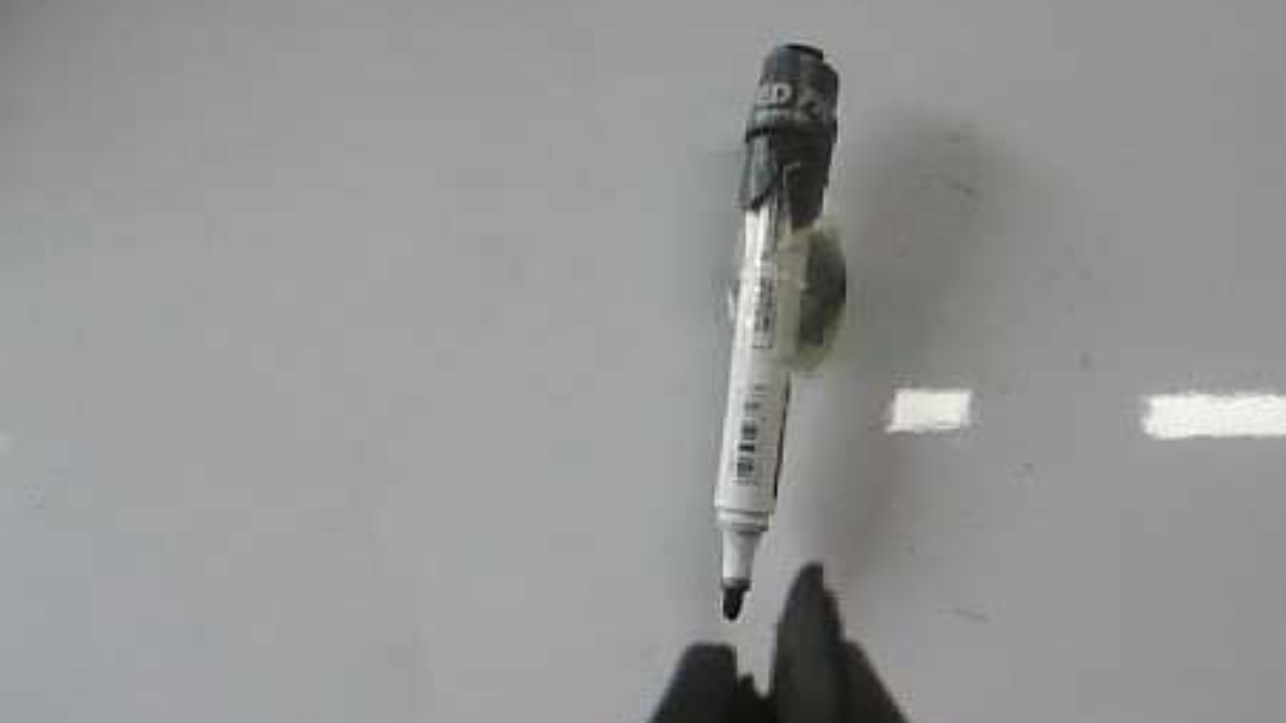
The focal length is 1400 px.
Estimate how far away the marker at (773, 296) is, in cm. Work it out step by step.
Real size: about 12.8 cm
Edge pixels: (744, 597), (799, 45)
Apparent size = sqrt((799 - 744)^2 + (597 - 45)^2) = 555 px
Distance = focal length * real size / apparent size = 1400 * 12.8 / 555 = 32.3 cm
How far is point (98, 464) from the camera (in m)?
0.350
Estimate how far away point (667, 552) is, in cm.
34.5
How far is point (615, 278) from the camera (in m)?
0.352
